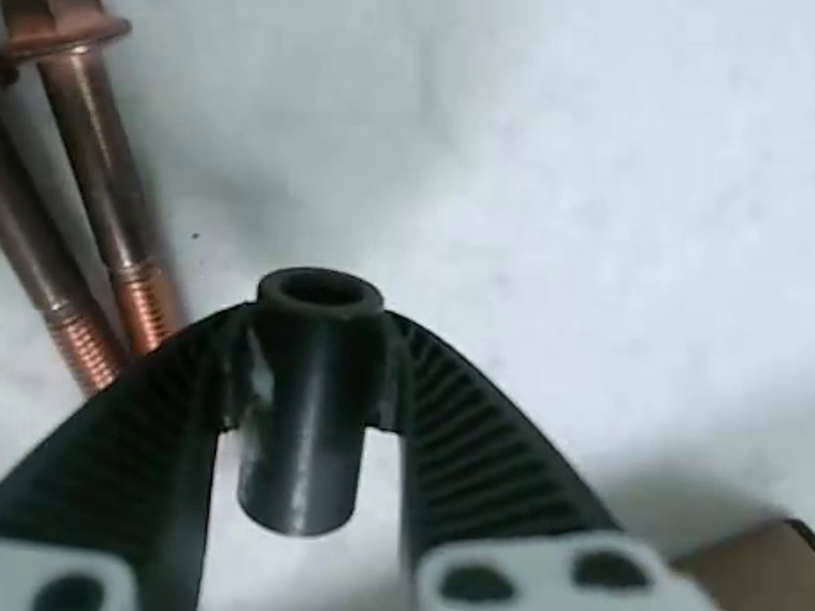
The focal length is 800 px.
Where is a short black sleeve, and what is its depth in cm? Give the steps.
Position in the image: (307, 411)
Endpoints: (303, 535), (325, 270)
Size in pixels = sqrt((325 - 303)^2 + (535 - 270)^2) = 266 px
Physical size ≈ 3.8 cm
Distance = focal length * physical size / size in pixels = 800 * 3.8 / 266 = 11.4 cm
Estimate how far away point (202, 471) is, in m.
0.101
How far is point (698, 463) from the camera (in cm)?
17.1
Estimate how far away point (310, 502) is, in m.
0.115
